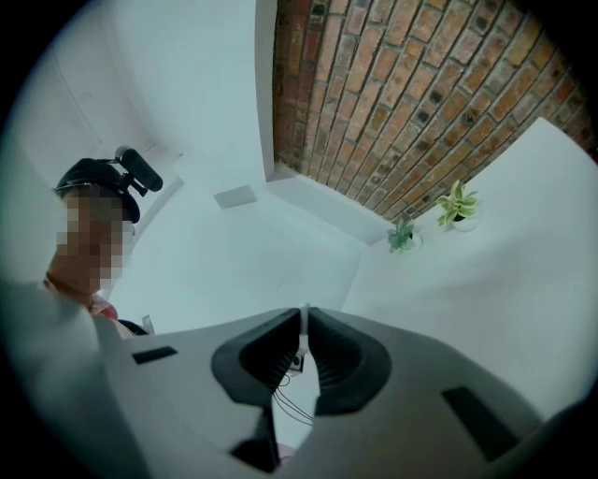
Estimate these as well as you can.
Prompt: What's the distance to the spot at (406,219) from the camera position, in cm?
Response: approx. 64.6 cm

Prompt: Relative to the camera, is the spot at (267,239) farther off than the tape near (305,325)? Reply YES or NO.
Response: YES

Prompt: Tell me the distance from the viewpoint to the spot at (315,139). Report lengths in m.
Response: approx. 0.548 m

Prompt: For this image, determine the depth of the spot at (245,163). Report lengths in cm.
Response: approx. 65.9 cm

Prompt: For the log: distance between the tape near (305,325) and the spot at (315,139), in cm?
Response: approx. 67.9 cm

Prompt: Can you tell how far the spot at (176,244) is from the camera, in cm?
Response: approx. 69.5 cm

